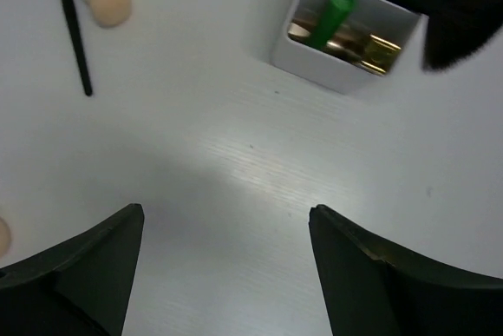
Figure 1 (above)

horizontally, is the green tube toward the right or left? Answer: right
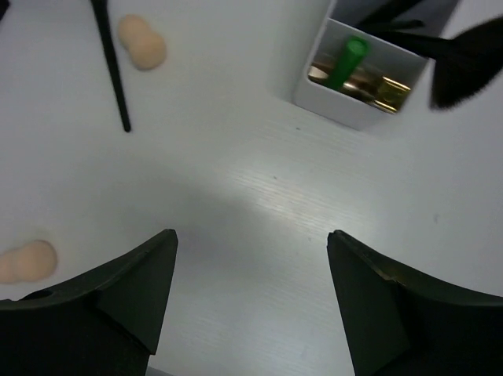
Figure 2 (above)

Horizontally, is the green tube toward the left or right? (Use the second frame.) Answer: right
